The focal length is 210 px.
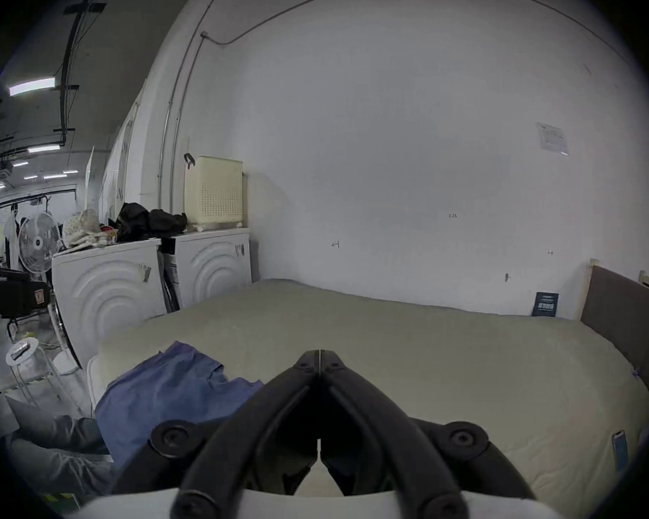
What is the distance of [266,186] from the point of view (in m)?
1.400

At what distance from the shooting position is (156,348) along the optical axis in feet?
1.677

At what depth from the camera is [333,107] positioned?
107.3 centimetres

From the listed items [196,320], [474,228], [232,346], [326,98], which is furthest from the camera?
[326,98]

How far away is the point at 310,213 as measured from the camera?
4.177 ft

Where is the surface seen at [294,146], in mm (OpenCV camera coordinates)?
(-199, -748, 1244)

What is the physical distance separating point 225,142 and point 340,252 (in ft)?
4.667

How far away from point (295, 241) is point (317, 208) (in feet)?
0.857

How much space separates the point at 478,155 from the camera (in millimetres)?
786

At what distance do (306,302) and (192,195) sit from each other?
1008 mm

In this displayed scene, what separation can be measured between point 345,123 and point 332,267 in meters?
0.873

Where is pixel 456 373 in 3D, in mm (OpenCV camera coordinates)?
(375, 322, 459)

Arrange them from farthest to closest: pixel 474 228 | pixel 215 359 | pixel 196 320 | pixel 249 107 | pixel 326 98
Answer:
pixel 249 107 > pixel 326 98 > pixel 474 228 > pixel 196 320 > pixel 215 359

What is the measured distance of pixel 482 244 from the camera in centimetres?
85.8

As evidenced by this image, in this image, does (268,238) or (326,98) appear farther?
(268,238)

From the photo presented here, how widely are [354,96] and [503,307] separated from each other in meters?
1.467

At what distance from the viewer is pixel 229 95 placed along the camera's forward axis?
1.436m

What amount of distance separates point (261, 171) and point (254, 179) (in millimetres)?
93

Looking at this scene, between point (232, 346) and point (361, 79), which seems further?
point (361, 79)

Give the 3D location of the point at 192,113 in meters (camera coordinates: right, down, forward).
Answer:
(-1.311, -1.465, 1.469)

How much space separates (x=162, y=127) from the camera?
1.248 meters

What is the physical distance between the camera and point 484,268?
0.867 metres

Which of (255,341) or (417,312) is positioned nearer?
(255,341)
